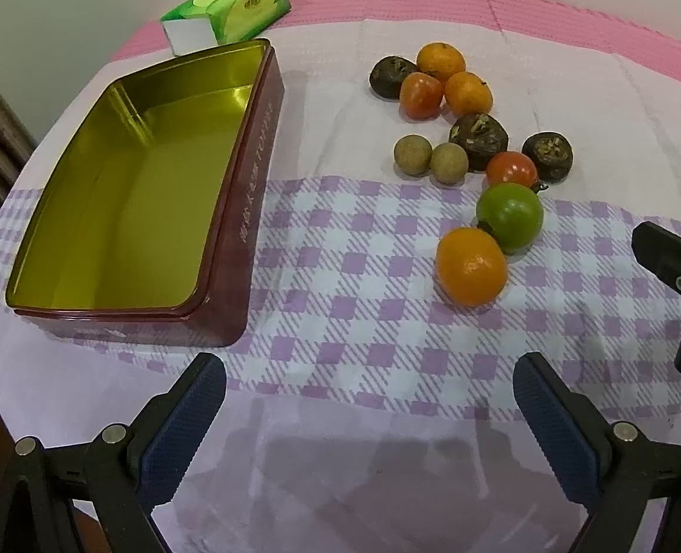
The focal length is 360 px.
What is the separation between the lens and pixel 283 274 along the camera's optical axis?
202mm

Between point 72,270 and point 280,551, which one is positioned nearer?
point 280,551

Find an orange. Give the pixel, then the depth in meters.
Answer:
[471,266], 0.159 meters

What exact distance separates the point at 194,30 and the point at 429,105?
0.279 meters

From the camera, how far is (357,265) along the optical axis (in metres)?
0.198

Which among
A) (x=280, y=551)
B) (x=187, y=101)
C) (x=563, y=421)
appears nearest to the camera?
(x=563, y=421)

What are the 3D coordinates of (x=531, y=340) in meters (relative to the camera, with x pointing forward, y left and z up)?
(0.164, -0.096, -0.034)

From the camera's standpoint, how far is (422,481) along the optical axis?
14.3cm

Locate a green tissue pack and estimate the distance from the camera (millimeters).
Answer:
[228,6], 291 millimeters

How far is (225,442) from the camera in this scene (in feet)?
0.536

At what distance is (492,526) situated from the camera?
0.128 metres

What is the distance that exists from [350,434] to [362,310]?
0.207ft

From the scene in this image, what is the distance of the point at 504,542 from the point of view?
0.122 m

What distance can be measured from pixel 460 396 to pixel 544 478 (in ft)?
0.200

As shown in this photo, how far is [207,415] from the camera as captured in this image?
0.094 m

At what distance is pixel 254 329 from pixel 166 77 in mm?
253

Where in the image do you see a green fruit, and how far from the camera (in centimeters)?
[509,216], 16.8 centimeters

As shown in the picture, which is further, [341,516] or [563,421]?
[341,516]

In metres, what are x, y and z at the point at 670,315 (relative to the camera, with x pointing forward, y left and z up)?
(0.153, -0.200, -0.029)

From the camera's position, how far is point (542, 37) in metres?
0.294
